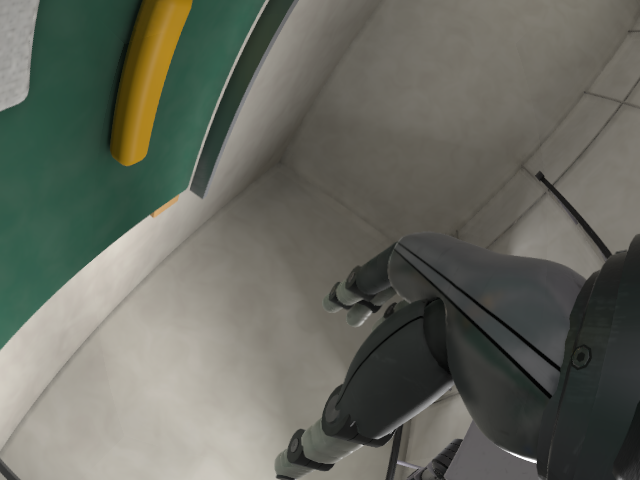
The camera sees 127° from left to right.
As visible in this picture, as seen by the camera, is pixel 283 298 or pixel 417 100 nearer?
pixel 283 298

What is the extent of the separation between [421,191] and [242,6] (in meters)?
4.899

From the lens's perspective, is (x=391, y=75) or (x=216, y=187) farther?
(x=391, y=75)

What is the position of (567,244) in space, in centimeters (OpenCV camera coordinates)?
(265.9, 4.8, 231.5)

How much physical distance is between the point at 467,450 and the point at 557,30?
5.338m

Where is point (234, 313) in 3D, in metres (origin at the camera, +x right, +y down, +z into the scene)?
(-0.871, 0.749, 2.800)

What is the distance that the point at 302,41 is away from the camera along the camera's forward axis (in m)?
2.278

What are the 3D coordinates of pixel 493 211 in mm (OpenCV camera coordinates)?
(2819, -463, 4115)

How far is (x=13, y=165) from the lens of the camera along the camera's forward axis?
112mm

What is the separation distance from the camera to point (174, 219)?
2.428 meters

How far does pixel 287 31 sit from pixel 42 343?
288.5cm

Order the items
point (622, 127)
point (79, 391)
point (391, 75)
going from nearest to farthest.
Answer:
point (79, 391), point (622, 127), point (391, 75)

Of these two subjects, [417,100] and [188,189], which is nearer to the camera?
[188,189]

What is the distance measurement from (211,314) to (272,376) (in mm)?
848

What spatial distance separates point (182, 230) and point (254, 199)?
1.511m

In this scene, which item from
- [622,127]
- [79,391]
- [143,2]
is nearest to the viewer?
[143,2]

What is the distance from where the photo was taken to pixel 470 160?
4.177 metres

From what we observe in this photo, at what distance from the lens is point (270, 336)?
2.843 meters

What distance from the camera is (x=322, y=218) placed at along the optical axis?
15.482 feet

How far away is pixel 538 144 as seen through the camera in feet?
11.845

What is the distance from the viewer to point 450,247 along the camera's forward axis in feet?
0.285

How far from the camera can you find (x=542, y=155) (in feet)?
11.364

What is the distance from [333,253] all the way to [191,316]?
2322 millimetres
